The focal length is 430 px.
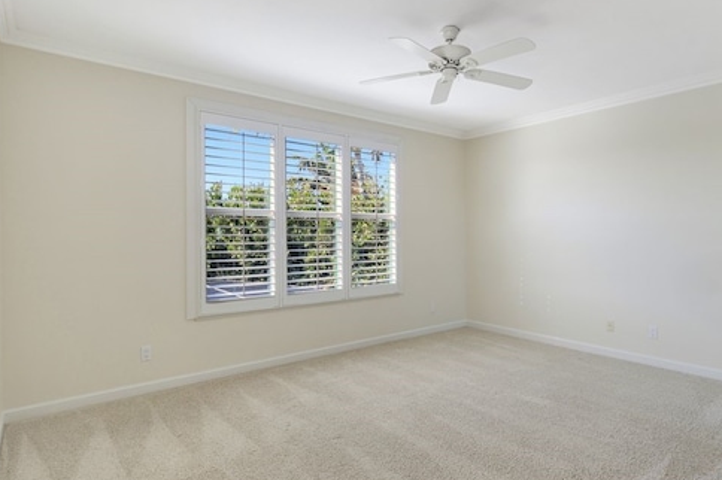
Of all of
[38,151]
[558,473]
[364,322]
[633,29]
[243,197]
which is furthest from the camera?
[364,322]

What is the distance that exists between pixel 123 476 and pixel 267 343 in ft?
6.22

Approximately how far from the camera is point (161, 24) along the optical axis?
119 inches

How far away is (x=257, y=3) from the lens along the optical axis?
2.69m

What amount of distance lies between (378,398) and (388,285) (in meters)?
1.90

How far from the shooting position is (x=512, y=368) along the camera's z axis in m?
3.96

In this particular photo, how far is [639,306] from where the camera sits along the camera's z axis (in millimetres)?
4027

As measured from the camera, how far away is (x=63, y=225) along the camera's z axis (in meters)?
3.33

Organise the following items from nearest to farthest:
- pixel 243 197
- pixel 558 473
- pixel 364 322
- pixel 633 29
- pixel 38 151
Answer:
pixel 558 473 → pixel 633 29 → pixel 38 151 → pixel 243 197 → pixel 364 322

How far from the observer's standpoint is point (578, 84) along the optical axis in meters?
3.84

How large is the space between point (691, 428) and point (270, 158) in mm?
3996

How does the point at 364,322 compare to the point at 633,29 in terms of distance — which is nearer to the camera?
the point at 633,29

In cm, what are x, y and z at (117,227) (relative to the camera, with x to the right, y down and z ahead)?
(-187, -9, 353)

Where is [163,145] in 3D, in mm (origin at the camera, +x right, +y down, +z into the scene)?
(-1613, -781, 3740)

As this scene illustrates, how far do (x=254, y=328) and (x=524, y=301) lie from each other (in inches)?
125

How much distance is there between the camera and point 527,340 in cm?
500

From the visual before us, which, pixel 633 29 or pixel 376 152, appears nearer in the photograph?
pixel 633 29

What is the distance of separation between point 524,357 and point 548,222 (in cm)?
160

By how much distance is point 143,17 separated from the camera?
293cm

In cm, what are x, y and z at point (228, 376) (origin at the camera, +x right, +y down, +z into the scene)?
(-117, 124, 400)

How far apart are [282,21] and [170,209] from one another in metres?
1.81

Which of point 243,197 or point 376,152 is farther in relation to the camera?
point 376,152

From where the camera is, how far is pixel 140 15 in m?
2.91
